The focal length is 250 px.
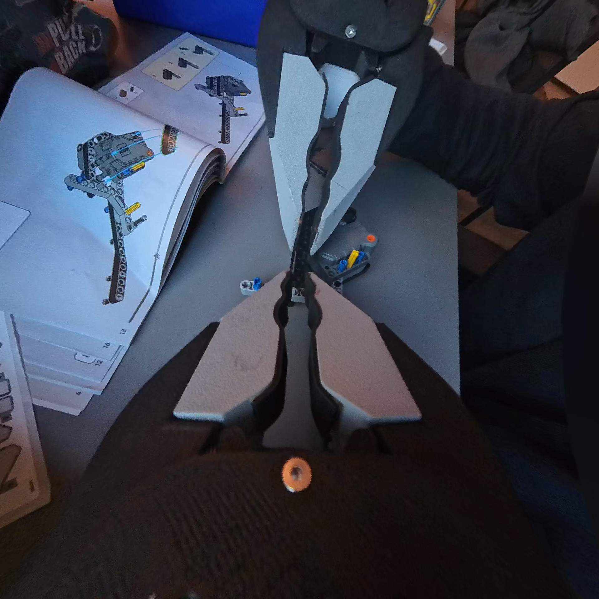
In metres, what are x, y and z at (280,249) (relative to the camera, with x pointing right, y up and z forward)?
(-0.016, 0.042, 0.210)

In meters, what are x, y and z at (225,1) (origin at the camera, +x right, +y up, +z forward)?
(-0.082, 0.329, 0.277)

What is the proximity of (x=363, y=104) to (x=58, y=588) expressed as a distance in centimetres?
19.5

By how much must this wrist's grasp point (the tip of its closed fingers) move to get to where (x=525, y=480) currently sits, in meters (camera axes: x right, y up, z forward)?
(0.153, -0.138, 0.018)

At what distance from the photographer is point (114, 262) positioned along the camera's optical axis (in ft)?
0.52

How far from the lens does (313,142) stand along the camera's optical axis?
5.59 inches

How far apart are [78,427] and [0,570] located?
53 mm

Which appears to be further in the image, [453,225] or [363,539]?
[453,225]

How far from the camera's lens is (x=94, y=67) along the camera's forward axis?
211 mm

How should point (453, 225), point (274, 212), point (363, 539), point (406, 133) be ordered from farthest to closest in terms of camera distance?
point (453, 225) > point (406, 133) > point (274, 212) > point (363, 539)

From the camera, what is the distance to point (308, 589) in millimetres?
37

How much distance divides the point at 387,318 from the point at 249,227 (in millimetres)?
140

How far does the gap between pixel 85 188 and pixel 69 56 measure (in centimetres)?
12.2

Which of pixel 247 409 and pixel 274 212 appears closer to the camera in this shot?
pixel 247 409

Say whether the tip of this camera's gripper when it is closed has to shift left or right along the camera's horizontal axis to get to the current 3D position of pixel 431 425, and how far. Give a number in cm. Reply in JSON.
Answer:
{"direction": "right", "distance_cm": 3.3}

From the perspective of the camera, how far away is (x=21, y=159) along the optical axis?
0.519 ft

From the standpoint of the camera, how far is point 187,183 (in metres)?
0.16

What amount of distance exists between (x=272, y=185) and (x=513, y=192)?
0.923ft

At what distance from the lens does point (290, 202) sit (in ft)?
0.49

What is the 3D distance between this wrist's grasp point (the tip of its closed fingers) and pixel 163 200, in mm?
97

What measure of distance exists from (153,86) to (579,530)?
1.507ft

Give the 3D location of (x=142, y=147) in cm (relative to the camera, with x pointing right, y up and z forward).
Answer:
(-10.0, 9.7, 16.0)

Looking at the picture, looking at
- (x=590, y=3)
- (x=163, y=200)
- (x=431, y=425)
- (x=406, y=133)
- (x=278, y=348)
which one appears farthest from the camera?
(x=590, y=3)

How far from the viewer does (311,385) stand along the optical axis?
0.08m

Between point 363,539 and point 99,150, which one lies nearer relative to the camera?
point 363,539

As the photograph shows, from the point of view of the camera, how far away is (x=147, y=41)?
0.874ft

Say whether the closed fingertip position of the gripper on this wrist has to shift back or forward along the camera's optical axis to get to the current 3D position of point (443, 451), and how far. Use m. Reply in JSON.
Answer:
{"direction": "back", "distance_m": 0.095}
